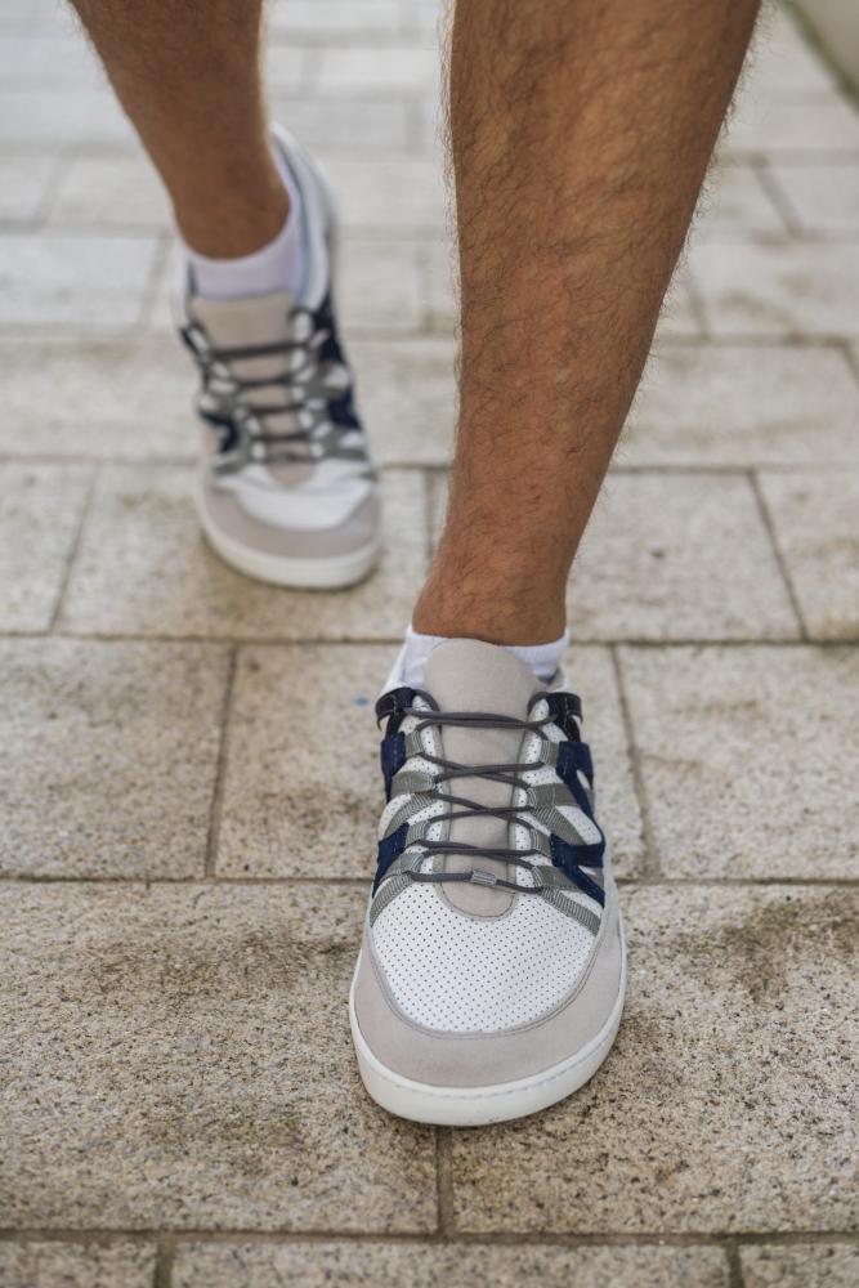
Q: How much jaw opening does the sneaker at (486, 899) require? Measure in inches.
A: approximately 4.1 inches
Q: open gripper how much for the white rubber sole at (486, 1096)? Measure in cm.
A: approximately 9.3 centimetres
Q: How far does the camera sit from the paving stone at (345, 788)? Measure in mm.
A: approximately 899 millimetres
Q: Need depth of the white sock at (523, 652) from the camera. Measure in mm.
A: approximately 822 millimetres
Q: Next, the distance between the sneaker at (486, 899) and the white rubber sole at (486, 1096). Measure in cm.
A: approximately 8.2 centimetres
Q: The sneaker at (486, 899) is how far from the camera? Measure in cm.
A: approximately 78.5 centimetres
